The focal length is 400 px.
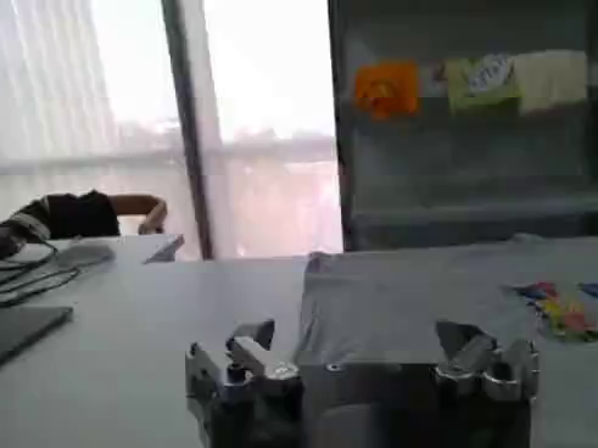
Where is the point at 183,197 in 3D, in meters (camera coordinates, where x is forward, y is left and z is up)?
(1.972, 0.547, 0.124)

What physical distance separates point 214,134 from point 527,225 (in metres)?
1.376

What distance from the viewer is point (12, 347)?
459 millimetres

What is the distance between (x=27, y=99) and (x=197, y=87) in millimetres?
839

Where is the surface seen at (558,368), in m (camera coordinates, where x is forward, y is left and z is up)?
(0.326, -0.224, -0.125)

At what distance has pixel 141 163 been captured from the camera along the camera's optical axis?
6.463ft

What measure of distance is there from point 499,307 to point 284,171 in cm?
145.3

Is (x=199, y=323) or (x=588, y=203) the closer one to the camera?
(x=199, y=323)

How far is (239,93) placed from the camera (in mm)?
1785

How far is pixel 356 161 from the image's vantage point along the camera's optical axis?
1554 mm

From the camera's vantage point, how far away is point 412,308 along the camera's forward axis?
465mm

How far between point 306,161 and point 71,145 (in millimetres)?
1140

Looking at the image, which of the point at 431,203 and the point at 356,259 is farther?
the point at 431,203

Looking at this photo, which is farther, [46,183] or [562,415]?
[46,183]

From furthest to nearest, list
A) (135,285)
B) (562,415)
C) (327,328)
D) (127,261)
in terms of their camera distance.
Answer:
(127,261), (135,285), (327,328), (562,415)

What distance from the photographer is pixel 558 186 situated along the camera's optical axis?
1.294 m

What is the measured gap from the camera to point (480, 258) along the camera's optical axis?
1.936 feet

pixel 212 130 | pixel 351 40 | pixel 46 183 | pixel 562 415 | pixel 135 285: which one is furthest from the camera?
pixel 46 183

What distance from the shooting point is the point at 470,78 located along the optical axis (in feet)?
3.559

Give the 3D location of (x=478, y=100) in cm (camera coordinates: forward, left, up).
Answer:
(107.9, -49.8, 34.4)

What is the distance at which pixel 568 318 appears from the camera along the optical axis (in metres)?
0.401

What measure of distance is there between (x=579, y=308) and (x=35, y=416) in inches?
21.24

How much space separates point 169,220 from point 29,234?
577mm
